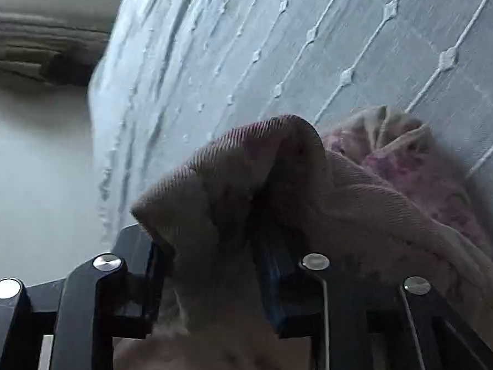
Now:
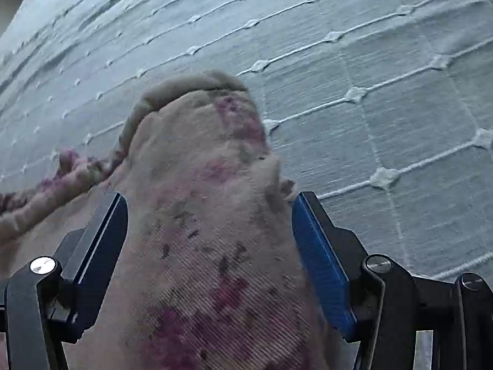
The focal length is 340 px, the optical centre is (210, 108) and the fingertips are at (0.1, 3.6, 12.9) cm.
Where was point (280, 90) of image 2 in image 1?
[338, 44]
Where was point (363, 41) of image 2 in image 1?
out of view
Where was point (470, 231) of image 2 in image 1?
out of view
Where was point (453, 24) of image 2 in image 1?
out of view
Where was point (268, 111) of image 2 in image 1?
[339, 65]
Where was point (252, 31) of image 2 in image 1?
[288, 12]
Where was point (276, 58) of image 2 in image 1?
[319, 21]
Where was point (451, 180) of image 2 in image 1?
out of view
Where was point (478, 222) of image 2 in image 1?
out of view
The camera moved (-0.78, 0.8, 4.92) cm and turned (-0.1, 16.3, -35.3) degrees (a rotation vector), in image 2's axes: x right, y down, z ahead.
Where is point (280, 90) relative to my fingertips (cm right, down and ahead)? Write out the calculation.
Match in image 1: (338, 44)
Lens distortion: too large to triangulate
Estimated depth ≈ 27.5 cm
Right of the camera = (x - centre x) × depth / focal length = (280 - 210) × 27.5 / 340 = 5.7 cm
Down from the camera = (y - centre y) × depth / focal length = (90 - 108) × 27.5 / 340 = -1.5 cm
Offset = (right, down, depth) - fingertips = (5.7, -1.5, 27.5) - (0.1, 3.6, 12.9) = (5.6, -5.1, 14.6) cm
Between the fingers? no
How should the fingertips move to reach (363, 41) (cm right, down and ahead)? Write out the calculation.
Match in image 1: out of view, so can't triangulate
Estimated depth ≈ 26.0 cm
Right of the camera ≈ 12.8 cm
Down from the camera ≈ -5.6 cm
Offset = (right, down, depth) - fingertips = (12.8, -5.6, 26.0) - (0.1, 3.6, 12.9) = (12.7, -9.2, 13.1) cm
Between the fingers? no
